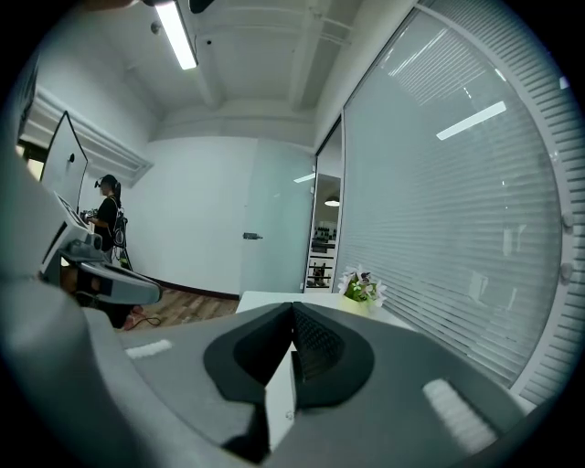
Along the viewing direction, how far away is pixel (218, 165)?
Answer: 183 cm
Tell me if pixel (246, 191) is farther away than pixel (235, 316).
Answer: yes
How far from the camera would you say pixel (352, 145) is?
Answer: 96 cm
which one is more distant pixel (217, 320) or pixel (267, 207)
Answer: pixel (267, 207)
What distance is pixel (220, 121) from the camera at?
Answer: 195 cm
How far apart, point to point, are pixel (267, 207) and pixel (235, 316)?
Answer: 189 cm
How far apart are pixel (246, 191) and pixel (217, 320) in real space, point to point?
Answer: 203 cm
